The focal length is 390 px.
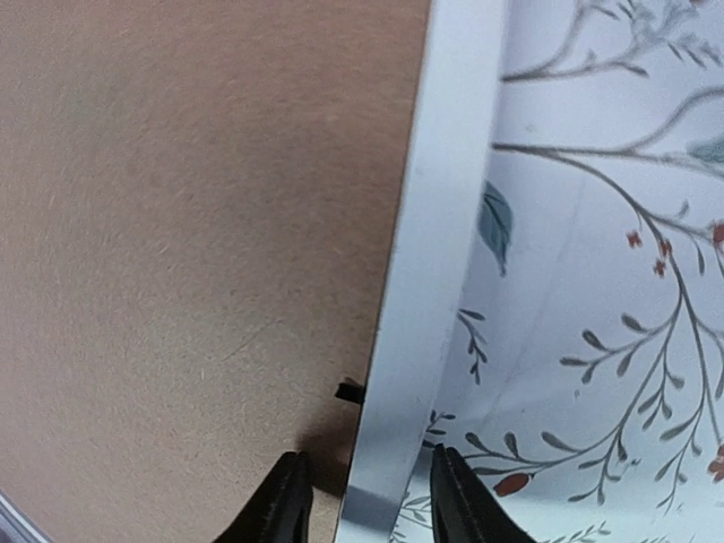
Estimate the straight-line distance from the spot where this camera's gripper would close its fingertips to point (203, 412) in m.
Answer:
0.05

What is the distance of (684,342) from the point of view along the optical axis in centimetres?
7.7

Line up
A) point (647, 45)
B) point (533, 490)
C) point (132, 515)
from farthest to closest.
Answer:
point (132, 515) → point (533, 490) → point (647, 45)

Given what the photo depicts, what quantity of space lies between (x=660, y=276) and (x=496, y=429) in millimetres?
58

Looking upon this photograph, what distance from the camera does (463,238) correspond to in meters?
0.08

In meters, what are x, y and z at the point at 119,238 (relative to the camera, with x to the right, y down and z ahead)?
(-0.072, -0.009, 0.098)

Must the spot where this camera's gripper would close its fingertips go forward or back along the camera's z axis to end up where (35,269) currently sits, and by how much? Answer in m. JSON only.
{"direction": "forward", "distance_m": 0.019}

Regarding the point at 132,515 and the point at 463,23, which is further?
the point at 132,515

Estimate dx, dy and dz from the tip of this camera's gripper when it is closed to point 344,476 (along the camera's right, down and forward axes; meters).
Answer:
(-0.007, 0.004, 0.002)

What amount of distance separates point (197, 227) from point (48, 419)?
137 mm

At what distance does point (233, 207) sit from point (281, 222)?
0.043 ft

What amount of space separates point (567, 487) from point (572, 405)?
2.9 centimetres

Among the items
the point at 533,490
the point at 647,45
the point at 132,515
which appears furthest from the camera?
the point at 132,515

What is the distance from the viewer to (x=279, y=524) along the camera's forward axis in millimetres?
61

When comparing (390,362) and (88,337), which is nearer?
(390,362)

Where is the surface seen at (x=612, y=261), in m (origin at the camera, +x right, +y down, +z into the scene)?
(0.059, -0.002, 0.080)

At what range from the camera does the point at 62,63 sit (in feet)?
0.31

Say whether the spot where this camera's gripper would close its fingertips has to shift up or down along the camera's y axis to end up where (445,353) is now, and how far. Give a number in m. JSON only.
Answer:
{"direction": "up", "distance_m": 0.033}

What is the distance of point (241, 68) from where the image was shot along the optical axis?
0.08 m

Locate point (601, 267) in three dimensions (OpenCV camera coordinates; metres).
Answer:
(0.056, -0.001, 0.080)

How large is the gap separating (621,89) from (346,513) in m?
0.13

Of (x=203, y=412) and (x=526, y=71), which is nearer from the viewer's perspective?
(x=526, y=71)

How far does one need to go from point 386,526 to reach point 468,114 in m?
0.11

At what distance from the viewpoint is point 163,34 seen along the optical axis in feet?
0.28

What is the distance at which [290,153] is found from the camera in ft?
0.27

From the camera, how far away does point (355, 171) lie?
8.0 cm

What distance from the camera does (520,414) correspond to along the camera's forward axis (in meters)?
0.09
